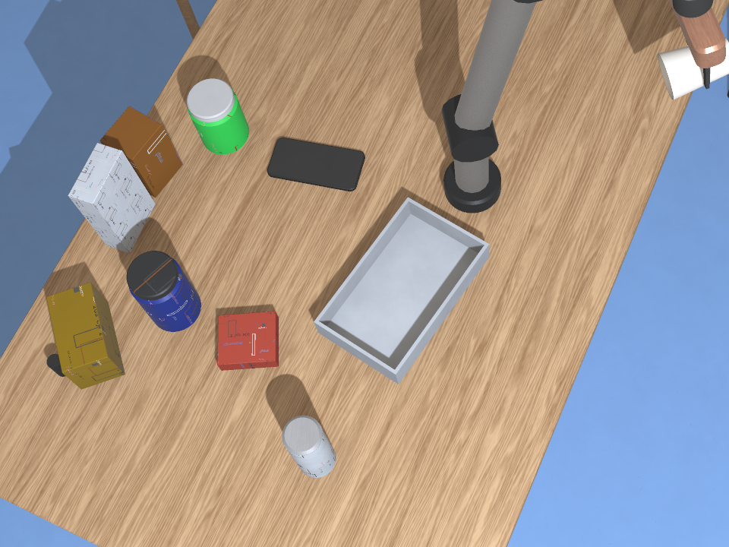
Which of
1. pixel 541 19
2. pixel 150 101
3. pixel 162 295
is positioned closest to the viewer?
pixel 162 295

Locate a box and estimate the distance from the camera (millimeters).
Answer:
[144,149], 1622 millimeters

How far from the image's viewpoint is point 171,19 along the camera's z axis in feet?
9.679

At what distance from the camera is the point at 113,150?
1.563 meters

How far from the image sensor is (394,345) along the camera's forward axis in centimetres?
157.2

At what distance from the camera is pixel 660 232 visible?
2.539 m

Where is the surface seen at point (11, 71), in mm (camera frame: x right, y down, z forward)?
(-955, -545, 2941)

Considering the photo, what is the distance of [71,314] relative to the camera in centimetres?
156.5

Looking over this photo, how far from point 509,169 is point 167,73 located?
57.84 inches

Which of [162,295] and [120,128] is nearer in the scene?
[162,295]

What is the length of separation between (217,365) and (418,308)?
302 millimetres

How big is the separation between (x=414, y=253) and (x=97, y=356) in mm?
484

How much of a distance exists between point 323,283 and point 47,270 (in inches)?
50.34

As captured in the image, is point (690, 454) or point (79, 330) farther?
point (690, 454)

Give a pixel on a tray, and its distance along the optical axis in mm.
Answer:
(402, 289), 1605 mm

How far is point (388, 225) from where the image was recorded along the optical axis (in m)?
1.604

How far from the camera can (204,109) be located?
5.387 feet

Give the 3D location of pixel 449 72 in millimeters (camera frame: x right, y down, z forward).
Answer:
(136, -323, 1751)

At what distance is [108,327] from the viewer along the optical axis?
159.8cm
